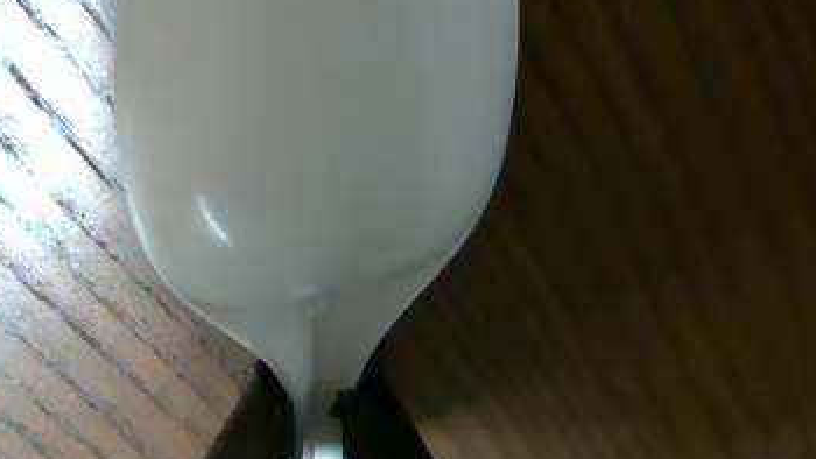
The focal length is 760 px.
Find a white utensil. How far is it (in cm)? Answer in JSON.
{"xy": [315, 12], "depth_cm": 6.7}
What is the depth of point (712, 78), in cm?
7.4
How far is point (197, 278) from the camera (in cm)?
8.2
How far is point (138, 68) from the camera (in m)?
0.070
